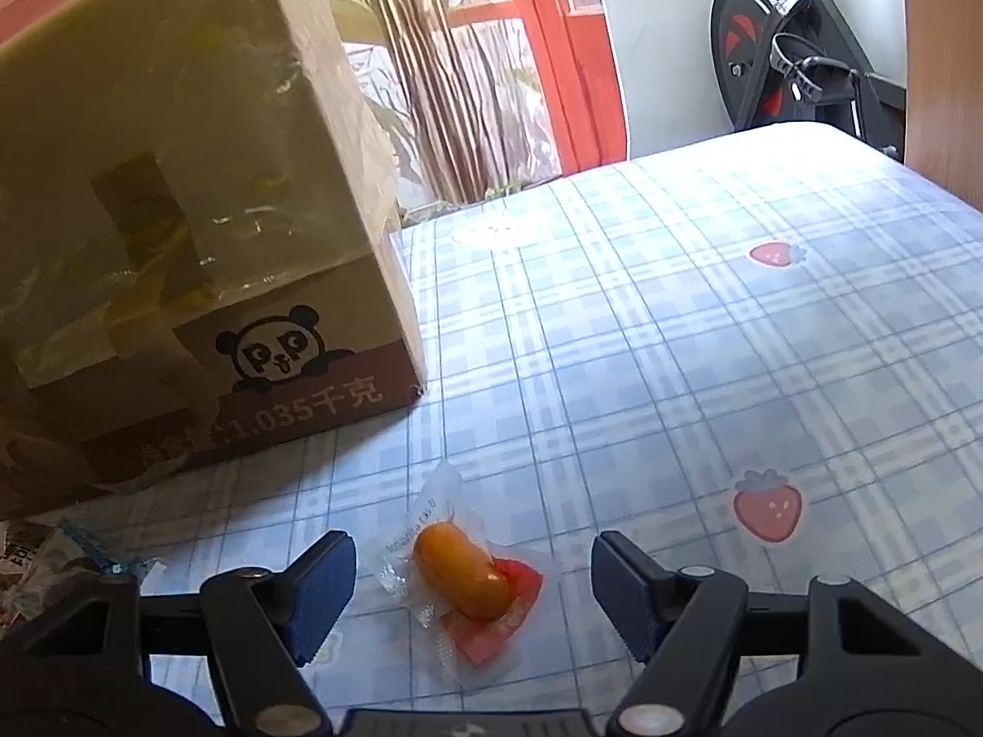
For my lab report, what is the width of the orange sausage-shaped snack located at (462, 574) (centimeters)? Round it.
Approx. 2 cm.

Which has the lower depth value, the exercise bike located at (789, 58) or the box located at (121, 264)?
The box.

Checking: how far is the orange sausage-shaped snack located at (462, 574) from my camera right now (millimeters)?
Approx. 194 mm.

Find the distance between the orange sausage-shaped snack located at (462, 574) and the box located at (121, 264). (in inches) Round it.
Approx. 7 in.

